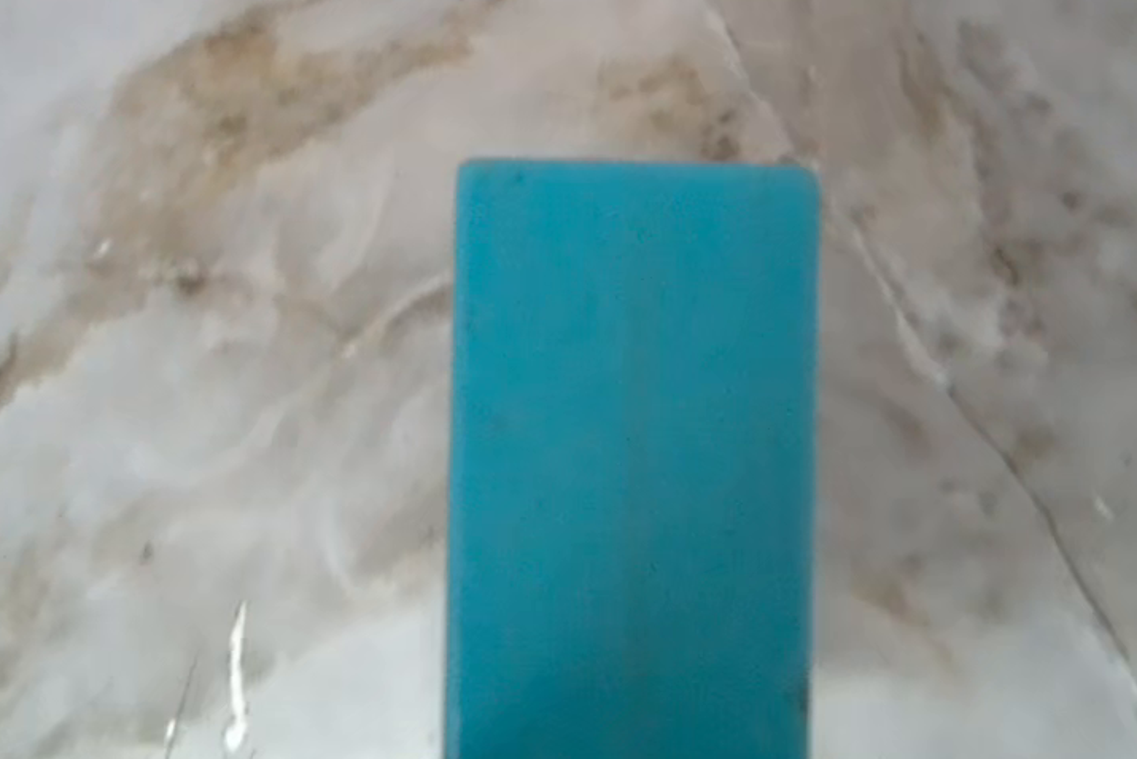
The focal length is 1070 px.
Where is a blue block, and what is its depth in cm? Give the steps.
Location: (632, 486)
Edges: (447, 673), (808, 678)
Span in pixels = √((808 − 447)² + (678 − 673)²) = 361 px
Physical span ≈ 2.8 cm
Distance from the camera = focal length × physical span ÷ span in pixels = 1070 × 2.8 ÷ 361 = 8.3 cm
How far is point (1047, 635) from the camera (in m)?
0.143
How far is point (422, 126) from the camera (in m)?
0.147
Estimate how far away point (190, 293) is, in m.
0.148
